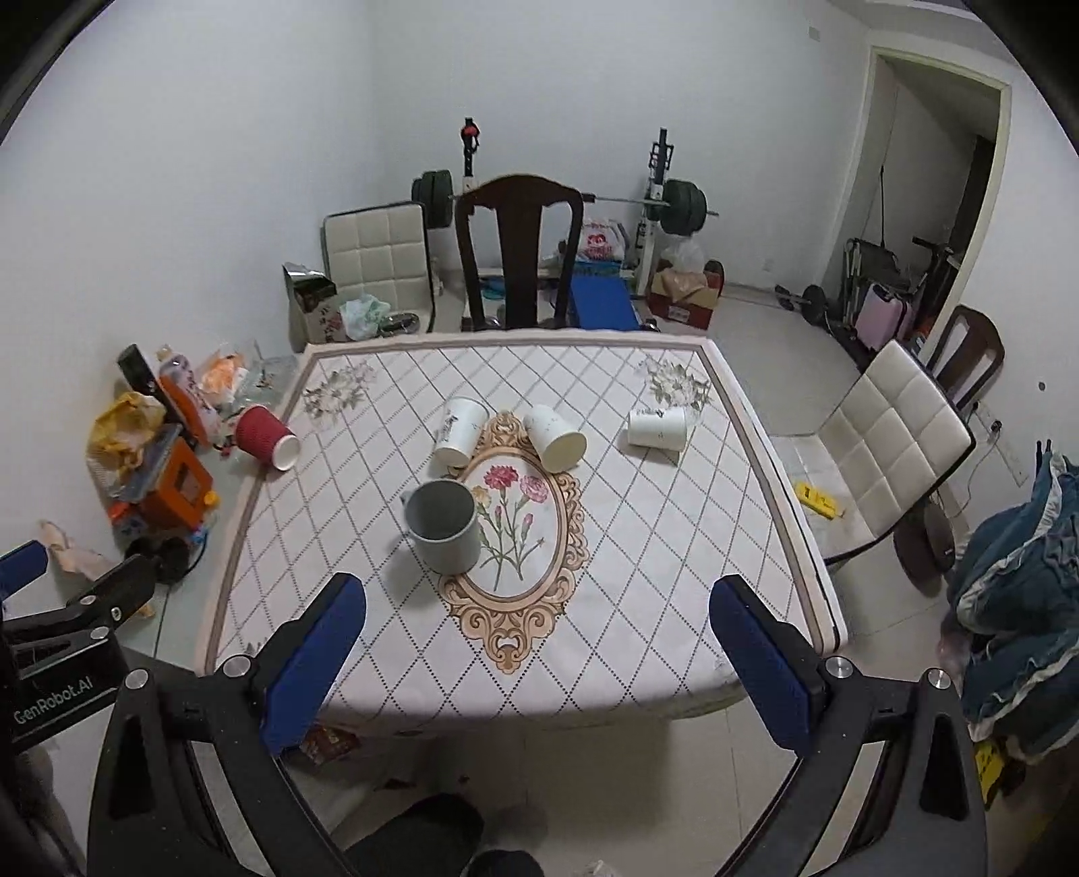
<question>Someone faces the lens and wants the grey mug. Starting from the red ribbed paper cup at pixel (260,434), which way should they reach, their left or right? Format: JSON</question>
<answer>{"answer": "left"}</answer>
<question>If the image were rotated by four quarter turns, would the red ribbed paper cup at pixel (260,434) sit on the left or right? Format: JSON</question>
<answer>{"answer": "left"}</answer>
